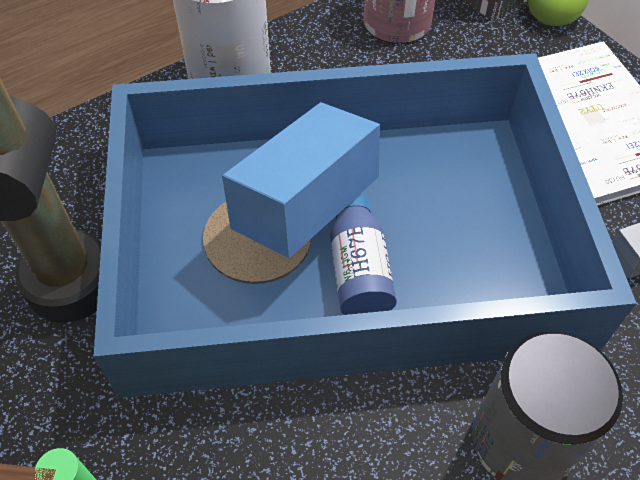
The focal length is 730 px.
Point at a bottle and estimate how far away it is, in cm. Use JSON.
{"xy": [361, 261], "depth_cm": 56.8}
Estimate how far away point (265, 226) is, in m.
0.55
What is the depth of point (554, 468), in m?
0.47
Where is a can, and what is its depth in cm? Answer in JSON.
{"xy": [546, 408], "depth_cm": 43.6}
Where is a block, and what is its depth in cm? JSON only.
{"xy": [302, 178], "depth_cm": 54.1}
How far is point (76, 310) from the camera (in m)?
0.57
